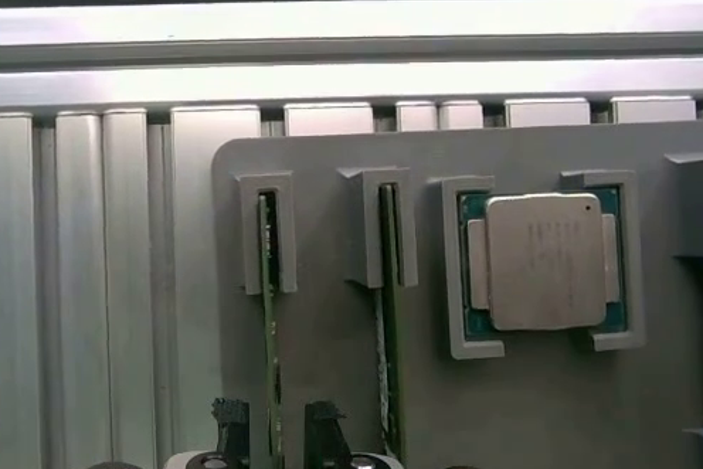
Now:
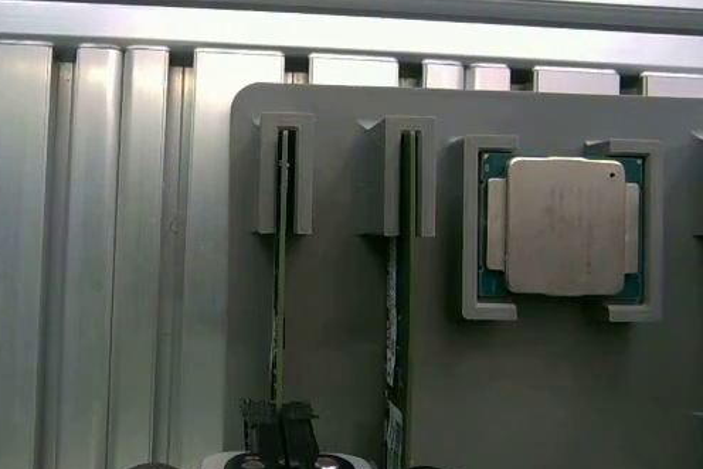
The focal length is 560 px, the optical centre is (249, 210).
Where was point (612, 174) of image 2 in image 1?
[588, 207]
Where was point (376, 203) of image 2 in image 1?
[358, 253]
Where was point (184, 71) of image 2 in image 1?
[163, 128]
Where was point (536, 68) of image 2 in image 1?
[507, 102]
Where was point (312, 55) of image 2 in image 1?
[287, 106]
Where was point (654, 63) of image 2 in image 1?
[623, 88]
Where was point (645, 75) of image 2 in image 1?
[615, 101]
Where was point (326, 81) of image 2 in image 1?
[302, 132]
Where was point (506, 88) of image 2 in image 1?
[479, 125]
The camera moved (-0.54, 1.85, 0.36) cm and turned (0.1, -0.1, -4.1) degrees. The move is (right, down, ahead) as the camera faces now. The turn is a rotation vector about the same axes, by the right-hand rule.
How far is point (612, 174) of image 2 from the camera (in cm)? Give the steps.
Match in image 1: (588, 207)
Lens distortion: small
With the camera's turn undone = (588, 207) rotated by (-0.1, 0.1, 4.1) degrees = (589, 232)
Shift in y = 232 - 174 = 58 px
Pixels from centre = 232 - 210 = 22 px
Depth = (focal length * move down - pixels from centre * move ahead) / shift = (560 * 1.85 - 22 * 0.36) / 58 = (1036 - 7.92) / 58 = 1028.08 / 58 = 17.7 cm
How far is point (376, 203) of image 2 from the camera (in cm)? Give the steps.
Match in image 1: (358, 253)
Lens distortion: small
With the camera's turn undone = (358, 253) rotated by (-0.1, 0.1, 4.1) degrees = (356, 262)
Shift in y = 262 - 203 = 59 px
Pixels from centre = 262 - 210 = 52 px
Depth = (focal length * move down - pixels from centre * move ahead) / shift = (560 * 1.85 - 52 * 0.36) / 59 = (1036 - 18.72) / 59 = 1017.28 / 59 = 17.2 cm
